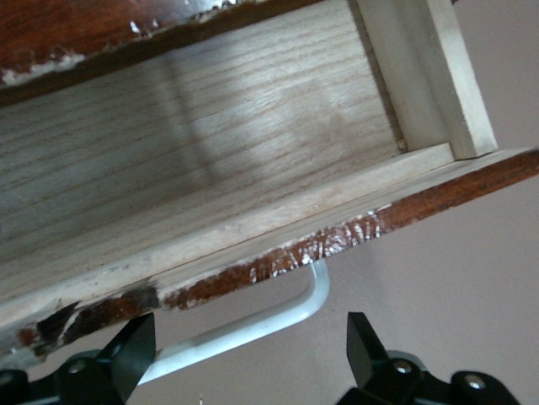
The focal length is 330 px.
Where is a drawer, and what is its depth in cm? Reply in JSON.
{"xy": [174, 180], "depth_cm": 16.6}
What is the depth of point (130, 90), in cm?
15.8
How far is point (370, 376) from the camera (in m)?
0.111
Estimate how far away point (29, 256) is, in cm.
16.0
